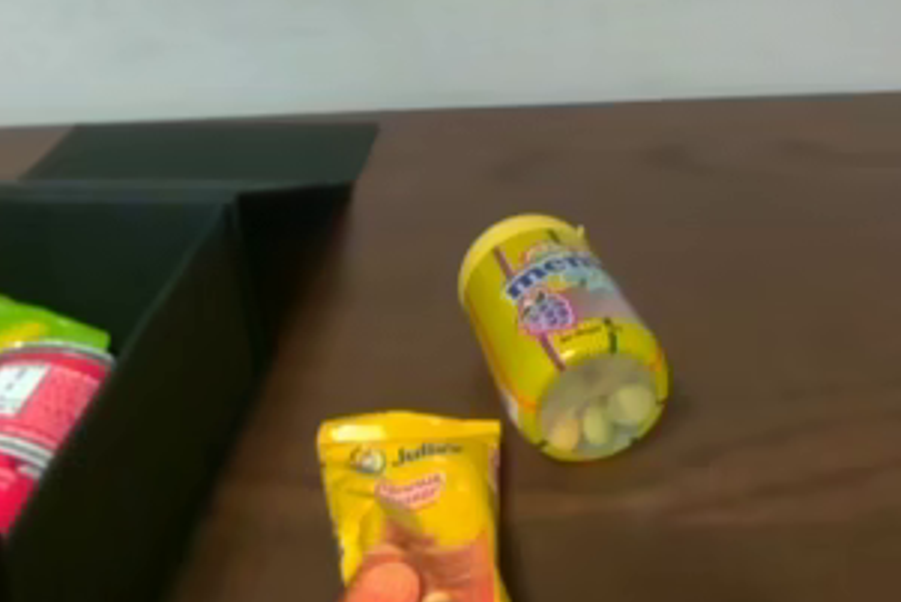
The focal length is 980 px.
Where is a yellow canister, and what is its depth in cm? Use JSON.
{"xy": [579, 369], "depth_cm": 31.2}
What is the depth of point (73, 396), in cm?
28.6
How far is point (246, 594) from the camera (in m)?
0.30
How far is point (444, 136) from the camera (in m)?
0.58
